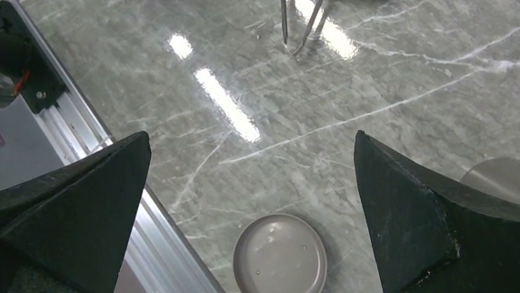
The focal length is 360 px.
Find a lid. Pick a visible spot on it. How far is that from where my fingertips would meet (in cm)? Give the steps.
Where the fingertips would meet: at (249, 140), depth ≈ 14.9 cm
Lid: at (280, 253), depth ≈ 44.6 cm
Ahead = object depth − fingertip depth = 44.6 − 14.9 = 29.7 cm
Right of the fingertips ≈ 2.8 cm
Down from the fingertips ≈ 17.8 cm
Straight-line distance = √(ahead² + right² + down²) = √(29.7² + 2.8² + 17.8²) = 34.7 cm
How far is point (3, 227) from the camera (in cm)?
6.7
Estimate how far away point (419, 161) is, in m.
0.408
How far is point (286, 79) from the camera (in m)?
0.456
